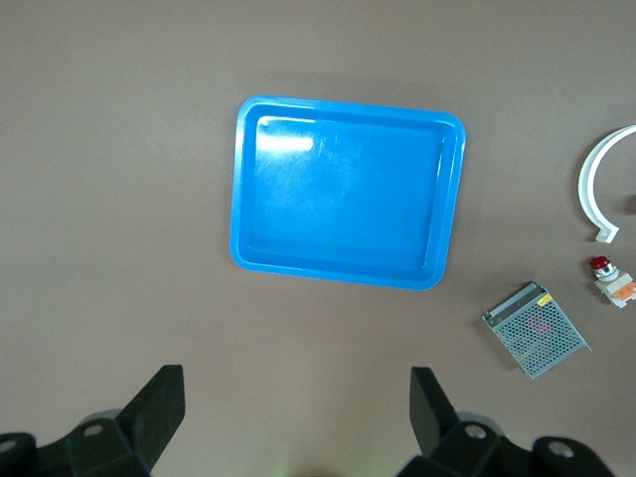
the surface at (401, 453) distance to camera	68.2cm
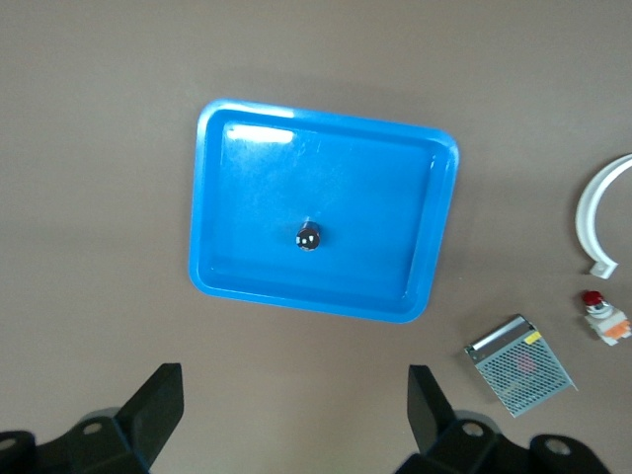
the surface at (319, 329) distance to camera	57.6cm
